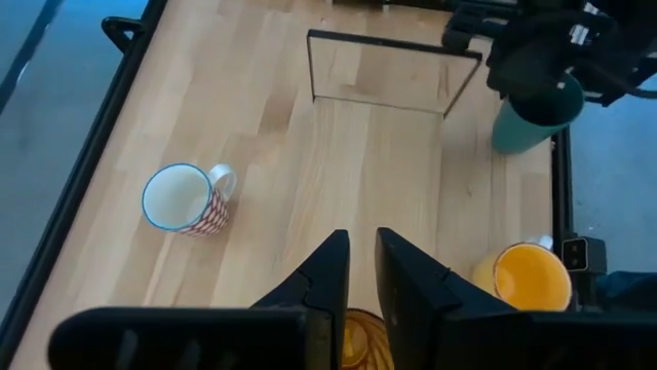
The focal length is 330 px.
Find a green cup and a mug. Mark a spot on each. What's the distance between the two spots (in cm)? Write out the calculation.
Green cup: at (532, 117), depth ~ 48.3 cm
Mug: at (183, 200), depth ~ 43.3 cm
Offset in the image plane ~ 50.2 cm
Depth offset = 48.3 - 43.3 = 5.0 cm
Total distance = sqrt(offset in the image plane**2 + depth offset**2) = sqrt(50.2**2 + 5.0**2) = 50.4 cm
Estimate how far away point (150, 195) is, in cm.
40.4
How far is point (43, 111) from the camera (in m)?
1.55
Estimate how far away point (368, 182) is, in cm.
51.3
